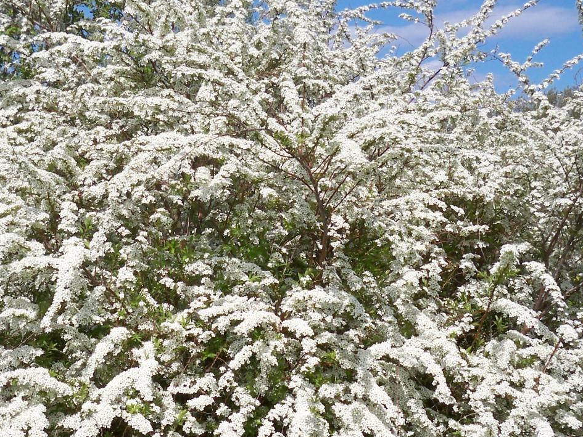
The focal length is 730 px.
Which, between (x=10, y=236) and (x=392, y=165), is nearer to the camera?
(x=10, y=236)

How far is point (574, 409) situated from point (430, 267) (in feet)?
2.74

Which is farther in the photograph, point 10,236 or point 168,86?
point 168,86

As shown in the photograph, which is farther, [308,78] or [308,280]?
[308,78]

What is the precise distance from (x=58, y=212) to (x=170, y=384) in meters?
1.02

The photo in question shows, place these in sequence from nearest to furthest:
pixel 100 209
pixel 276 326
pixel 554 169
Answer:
pixel 276 326
pixel 100 209
pixel 554 169

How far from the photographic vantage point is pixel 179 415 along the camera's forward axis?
261cm

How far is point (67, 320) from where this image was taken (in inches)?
112

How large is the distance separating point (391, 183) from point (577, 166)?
3.67 feet

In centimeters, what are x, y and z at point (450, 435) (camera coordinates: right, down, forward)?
(67, 91, 307)

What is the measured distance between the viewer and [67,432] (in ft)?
9.39

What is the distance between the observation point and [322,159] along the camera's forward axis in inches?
122

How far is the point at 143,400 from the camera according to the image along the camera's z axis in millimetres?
2622

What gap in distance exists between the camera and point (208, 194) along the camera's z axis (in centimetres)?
315

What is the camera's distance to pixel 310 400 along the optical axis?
2.65 m

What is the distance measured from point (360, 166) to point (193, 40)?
1188 millimetres

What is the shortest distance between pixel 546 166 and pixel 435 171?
857 millimetres

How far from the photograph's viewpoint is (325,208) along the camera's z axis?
3083mm

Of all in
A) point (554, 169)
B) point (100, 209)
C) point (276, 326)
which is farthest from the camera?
point (554, 169)

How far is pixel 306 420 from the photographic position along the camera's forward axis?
8.47ft

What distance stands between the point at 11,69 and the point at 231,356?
10.2 ft

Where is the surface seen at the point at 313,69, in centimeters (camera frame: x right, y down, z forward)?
(12, -82, 411)

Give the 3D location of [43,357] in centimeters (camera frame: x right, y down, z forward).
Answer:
(-107, 60, 305)
